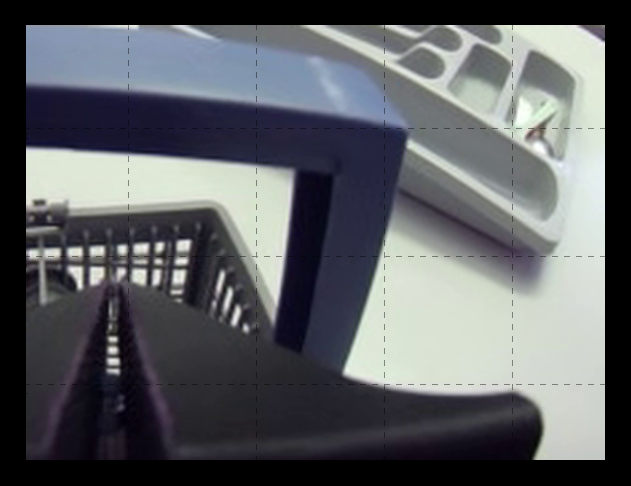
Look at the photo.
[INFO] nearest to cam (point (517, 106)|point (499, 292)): Point (499, 292)
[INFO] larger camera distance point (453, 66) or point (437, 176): Point (453, 66)
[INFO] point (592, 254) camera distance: 16.4 inches
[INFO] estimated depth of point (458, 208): 15.5 inches
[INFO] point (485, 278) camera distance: 14.8 inches
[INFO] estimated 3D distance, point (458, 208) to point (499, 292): 2.4 inches
